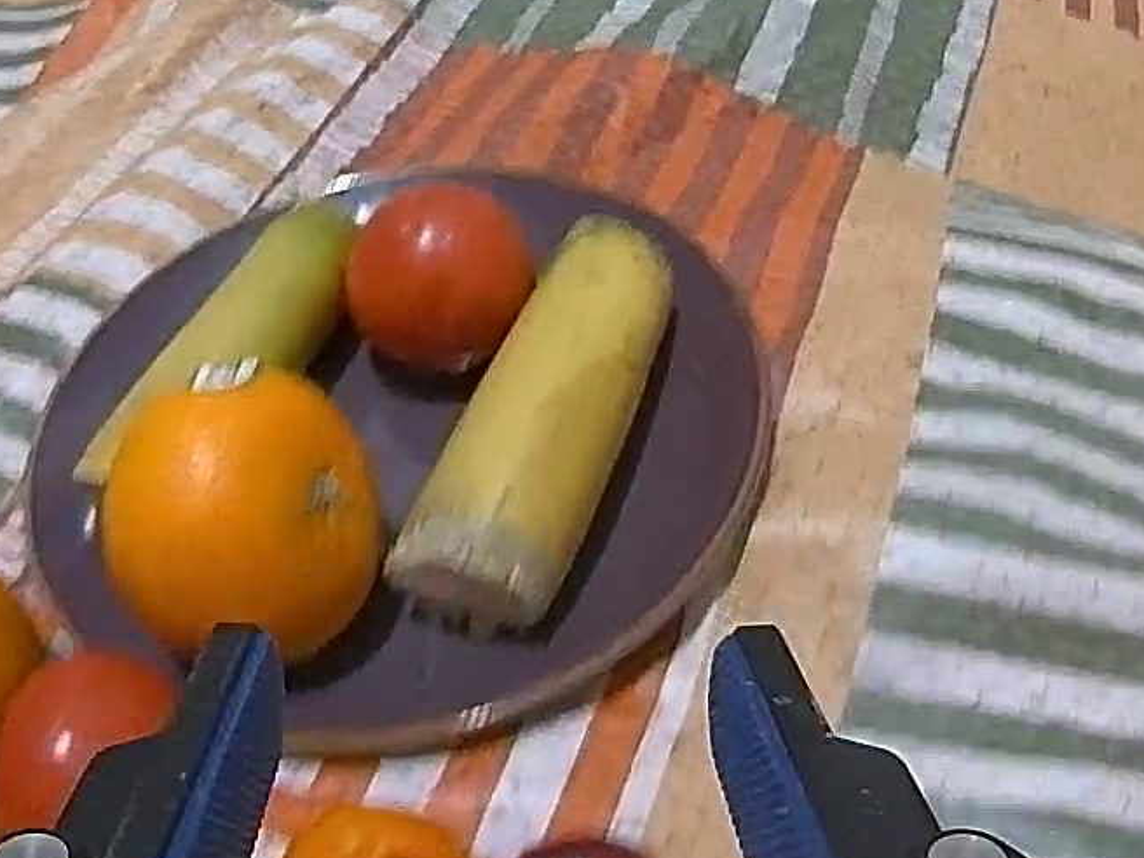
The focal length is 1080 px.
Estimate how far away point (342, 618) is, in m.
0.223
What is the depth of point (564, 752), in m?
0.212
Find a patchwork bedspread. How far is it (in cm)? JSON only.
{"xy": [1096, 496], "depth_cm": 23.5}
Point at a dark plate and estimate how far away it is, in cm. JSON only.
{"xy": [694, 496], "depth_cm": 23.8}
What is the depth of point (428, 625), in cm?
23.7
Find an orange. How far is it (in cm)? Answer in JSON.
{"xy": [241, 510], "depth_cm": 20.7}
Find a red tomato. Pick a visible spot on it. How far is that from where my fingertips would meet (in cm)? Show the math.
Where the fingertips would meet: at (497, 691), depth ≈ 12.9 cm
Red tomato: at (435, 269), depth ≈ 26.8 cm
Forward = object depth - fingertip depth = 26.8 - 12.9 = 13.9 cm
Right of the fingertips ≈ -1.4 cm
Down from the fingertips ≈ -6.8 cm
Distance = sqrt(forward^2 + right^2 + down^2) = sqrt(13.9^2 + (-1.4)^2 + (-6.8)^2) = 15.5 cm
